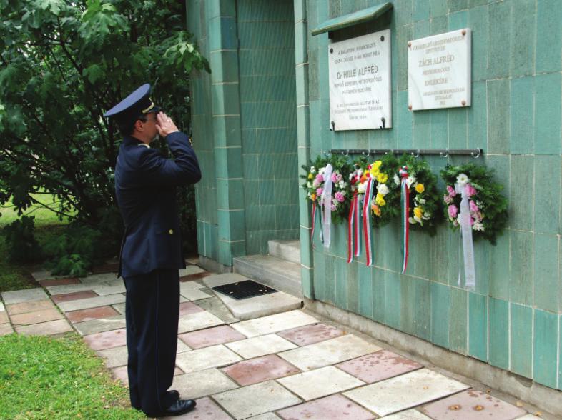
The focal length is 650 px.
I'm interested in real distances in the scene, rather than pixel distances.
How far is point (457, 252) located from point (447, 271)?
18 centimetres

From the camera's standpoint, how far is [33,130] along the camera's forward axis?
7.98 meters

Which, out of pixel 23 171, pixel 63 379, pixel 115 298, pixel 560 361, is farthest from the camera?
pixel 23 171

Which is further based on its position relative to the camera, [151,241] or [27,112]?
[27,112]

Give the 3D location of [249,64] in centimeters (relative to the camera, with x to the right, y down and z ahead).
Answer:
(-34, -157, 698)

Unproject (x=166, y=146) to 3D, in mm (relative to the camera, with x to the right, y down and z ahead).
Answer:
(-1544, -851, 8719)

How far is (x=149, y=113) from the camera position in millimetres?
3672

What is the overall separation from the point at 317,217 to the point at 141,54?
316 centimetres

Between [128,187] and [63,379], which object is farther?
[63,379]

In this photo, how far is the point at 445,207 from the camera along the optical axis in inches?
154

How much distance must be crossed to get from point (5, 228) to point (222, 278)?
3547mm

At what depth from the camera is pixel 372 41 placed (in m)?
4.57

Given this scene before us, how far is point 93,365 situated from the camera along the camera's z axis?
4621 millimetres

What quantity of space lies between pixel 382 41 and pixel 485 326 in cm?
203

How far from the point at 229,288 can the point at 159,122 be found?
310 cm

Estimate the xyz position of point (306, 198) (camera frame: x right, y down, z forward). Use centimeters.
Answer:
(21, -9, 545)

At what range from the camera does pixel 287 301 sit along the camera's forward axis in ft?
19.3

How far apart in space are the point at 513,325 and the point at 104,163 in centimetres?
663

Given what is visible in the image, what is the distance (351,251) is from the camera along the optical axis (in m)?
4.87

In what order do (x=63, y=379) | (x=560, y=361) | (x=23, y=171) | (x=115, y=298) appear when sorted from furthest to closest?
(x=23, y=171), (x=115, y=298), (x=63, y=379), (x=560, y=361)

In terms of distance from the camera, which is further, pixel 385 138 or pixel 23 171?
pixel 23 171

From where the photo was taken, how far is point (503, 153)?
3.65 m

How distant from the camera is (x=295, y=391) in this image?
4.05 metres
